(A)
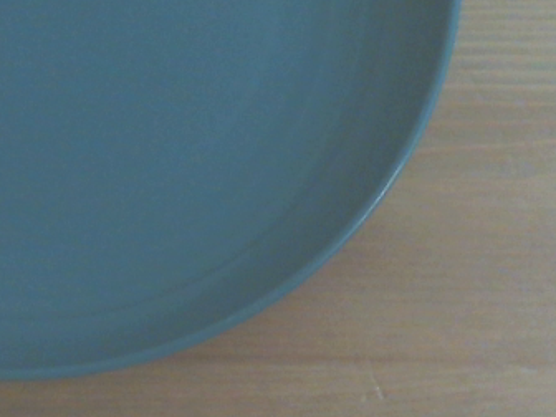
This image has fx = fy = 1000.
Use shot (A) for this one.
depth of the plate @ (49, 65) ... 24.2 centimetres
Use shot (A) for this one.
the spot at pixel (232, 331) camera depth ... 23.9 centimetres
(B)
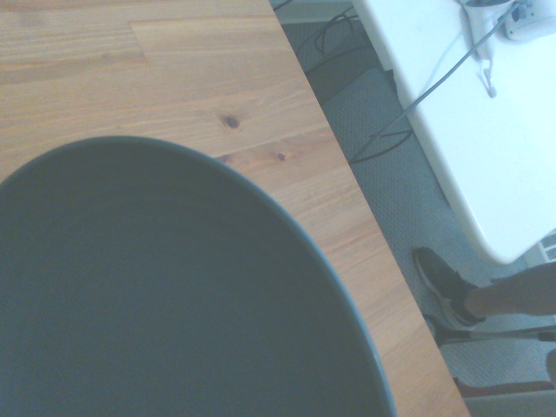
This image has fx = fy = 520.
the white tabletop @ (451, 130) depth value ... 67.9 centimetres
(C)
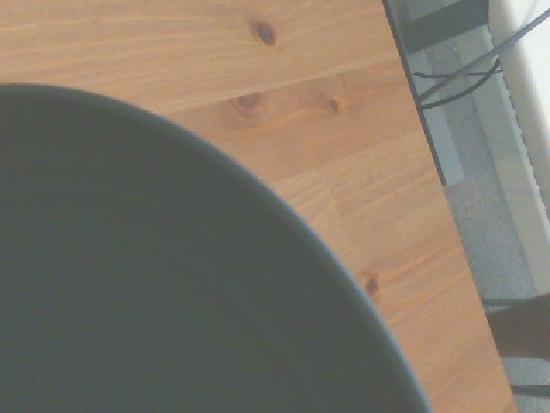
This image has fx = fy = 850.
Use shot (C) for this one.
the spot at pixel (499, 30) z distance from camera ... 65.6 centimetres
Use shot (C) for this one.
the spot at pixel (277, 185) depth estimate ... 43.8 centimetres
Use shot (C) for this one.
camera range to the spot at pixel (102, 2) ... 37.8 centimetres
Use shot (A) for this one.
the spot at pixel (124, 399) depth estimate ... 23.5 centimetres
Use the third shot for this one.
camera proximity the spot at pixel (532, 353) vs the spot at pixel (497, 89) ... The spot at pixel (532, 353)
